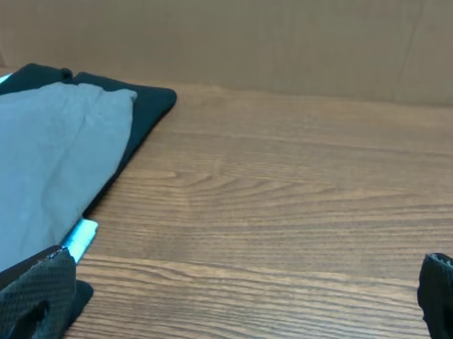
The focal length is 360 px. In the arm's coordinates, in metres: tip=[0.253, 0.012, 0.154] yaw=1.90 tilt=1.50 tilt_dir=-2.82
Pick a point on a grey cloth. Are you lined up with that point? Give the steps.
Grey cloth: pixel (6, 159)
Going straight down, the gripper lands: below the picture
Offset right in the picture ≈ -0.201 m
Offset up in the picture ≈ 0.193 m
Picture right, in the arm's axes = (cos(yaw), sin(yaw)) = (cos(1.90), sin(1.90)) = (-0.323, 0.946)
Picture up, in the arm's axes = (-sin(yaw), cos(yaw)) = (-0.946, -0.323)
Move = offset right × picture right + offset up × picture up = -0.201 × (-0.323, 0.946) + 0.193 × (-0.946, -0.323) = (-0.118, -0.252) m
New position = tip + move = (0.253, 0.012) + (-0.118, -0.252) = (0.135, -0.240) m
Distance to move = √((-0.118)² + (-0.252)²) = 0.278 m
Lined up (within 0.02 m)? 0.278 ≥ 0.02, so no
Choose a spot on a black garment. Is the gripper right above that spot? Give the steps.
Black garment: pixel (154, 102)
Going straight down, the gripper lands: below the picture
Offset right in the picture ≈ -0.120 m
Offset up in the picture ≈ 0.395 m
Picture right, in the arm's axes = (cos(yaw), sin(yaw)) = (cos(1.90), sin(1.90)) = (-0.323, 0.946)
Picture up, in the arm's axes = (-sin(yaw), cos(yaw)) = (-0.946, -0.323)
Move = offset right × picture right + offset up × picture up = -0.120 × (-0.323, 0.946) + 0.395 × (-0.946, -0.323) = (-0.335, -0.241) m
New position = tip + move = (0.253, 0.012) + (-0.335, -0.241) = (-0.082, -0.229) m
Distance to move = √((-0.335)² + (-0.241)²) = 0.413 m
Lined up (within 0.02 m)? 0.413 ≥ 0.02, so no
